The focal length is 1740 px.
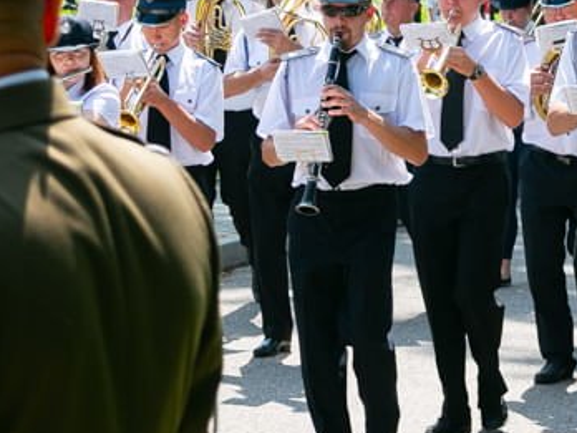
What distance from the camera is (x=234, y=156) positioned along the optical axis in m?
11.6

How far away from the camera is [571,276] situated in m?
13.7

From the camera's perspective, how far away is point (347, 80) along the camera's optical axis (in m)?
7.58

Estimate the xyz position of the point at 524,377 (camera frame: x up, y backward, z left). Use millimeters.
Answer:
(-911, -9848, -1338)

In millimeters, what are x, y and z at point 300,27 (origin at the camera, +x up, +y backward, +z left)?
(1243, -11464, -82)

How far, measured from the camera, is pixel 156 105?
8810 millimetres

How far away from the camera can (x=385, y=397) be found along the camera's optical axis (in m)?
7.67

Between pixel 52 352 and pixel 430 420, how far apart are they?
22.2 feet

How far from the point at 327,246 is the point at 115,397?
5263 mm

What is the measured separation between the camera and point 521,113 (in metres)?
8.70

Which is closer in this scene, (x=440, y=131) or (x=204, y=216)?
(x=204, y=216)

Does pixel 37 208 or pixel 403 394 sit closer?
pixel 37 208

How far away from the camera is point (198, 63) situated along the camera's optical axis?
9.70m

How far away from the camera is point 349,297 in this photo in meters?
7.62

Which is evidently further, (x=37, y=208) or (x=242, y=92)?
(x=242, y=92)

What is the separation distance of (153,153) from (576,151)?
7.74 meters

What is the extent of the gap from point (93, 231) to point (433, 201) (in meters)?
6.56

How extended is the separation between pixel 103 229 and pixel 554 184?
808 cm

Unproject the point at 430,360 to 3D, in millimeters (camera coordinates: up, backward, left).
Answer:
(-837, -10116, -823)

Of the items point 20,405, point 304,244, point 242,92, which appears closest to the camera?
point 20,405

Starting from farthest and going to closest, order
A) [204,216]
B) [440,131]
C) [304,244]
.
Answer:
1. [440,131]
2. [304,244]
3. [204,216]

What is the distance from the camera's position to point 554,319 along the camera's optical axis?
9754 mm

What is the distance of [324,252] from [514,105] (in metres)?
1.64
